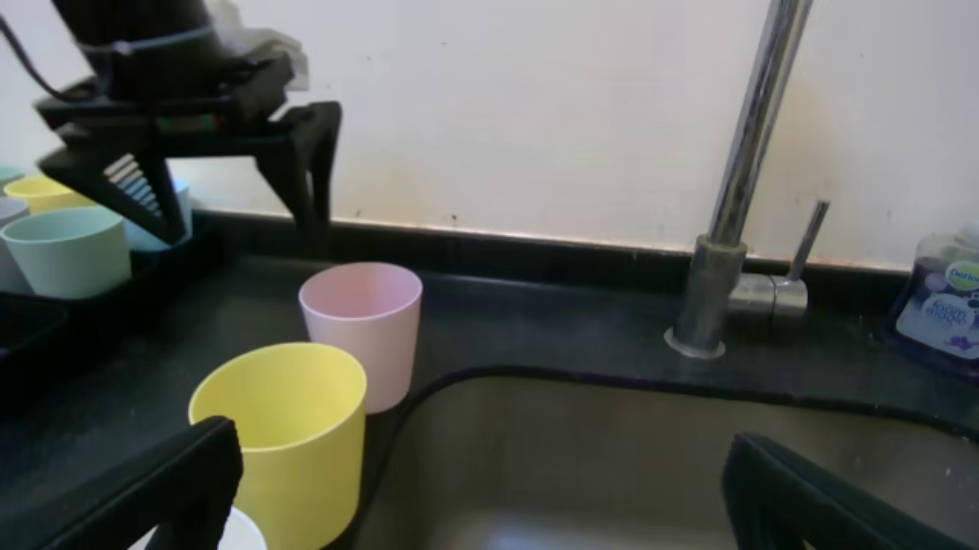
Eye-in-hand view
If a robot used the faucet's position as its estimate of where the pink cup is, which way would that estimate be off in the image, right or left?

right

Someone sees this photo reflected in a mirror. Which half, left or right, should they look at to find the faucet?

left

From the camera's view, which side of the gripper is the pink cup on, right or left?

left

